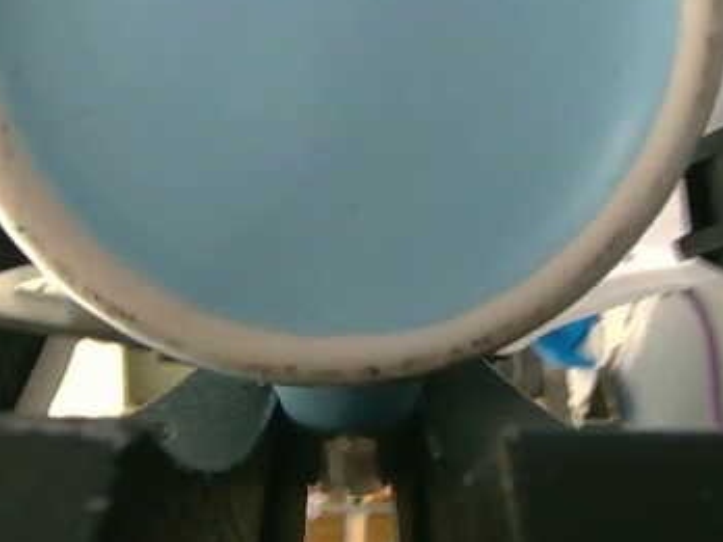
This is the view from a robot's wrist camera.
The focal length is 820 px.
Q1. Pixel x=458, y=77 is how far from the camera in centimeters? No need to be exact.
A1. 6

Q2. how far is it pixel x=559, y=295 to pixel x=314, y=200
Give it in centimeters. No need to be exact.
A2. 2

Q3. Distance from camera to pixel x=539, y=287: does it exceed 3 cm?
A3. Yep.

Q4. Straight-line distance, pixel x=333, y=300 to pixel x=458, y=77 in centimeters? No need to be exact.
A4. 2

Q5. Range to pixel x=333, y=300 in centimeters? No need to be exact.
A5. 7

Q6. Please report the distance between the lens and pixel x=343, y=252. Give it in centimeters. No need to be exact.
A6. 7

